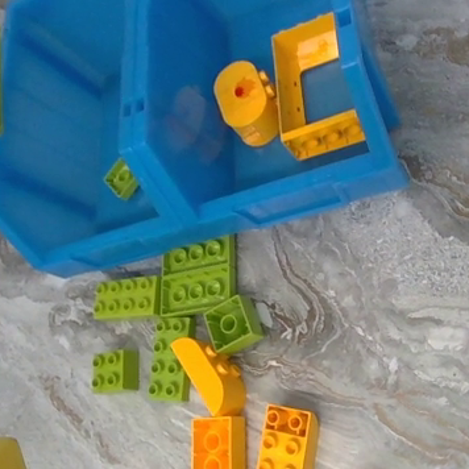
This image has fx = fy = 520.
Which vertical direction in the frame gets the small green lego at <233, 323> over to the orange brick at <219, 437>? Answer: down
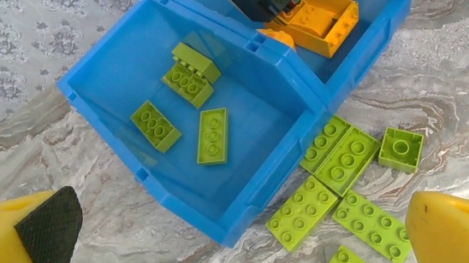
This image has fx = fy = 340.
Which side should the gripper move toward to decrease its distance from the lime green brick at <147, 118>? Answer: left
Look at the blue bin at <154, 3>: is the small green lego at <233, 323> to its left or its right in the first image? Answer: right
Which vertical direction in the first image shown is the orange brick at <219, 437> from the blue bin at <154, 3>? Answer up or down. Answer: down
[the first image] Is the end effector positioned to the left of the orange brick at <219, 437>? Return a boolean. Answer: false
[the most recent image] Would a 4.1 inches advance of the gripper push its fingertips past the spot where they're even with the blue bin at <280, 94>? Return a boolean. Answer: false
